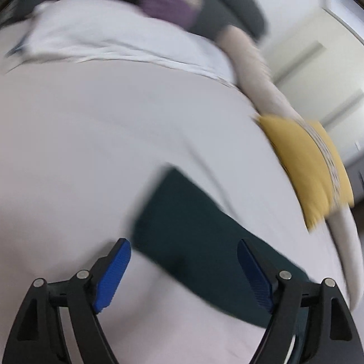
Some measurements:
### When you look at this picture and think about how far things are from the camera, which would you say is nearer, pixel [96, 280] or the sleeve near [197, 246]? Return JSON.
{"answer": "pixel [96, 280]"}

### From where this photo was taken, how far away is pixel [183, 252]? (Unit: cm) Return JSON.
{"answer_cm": 15.8}

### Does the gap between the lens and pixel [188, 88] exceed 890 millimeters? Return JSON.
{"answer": false}

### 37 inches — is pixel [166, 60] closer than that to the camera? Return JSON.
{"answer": true}

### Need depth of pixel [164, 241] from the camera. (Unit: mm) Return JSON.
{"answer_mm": 155}

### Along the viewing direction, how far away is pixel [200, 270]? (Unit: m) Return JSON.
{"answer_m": 0.156}

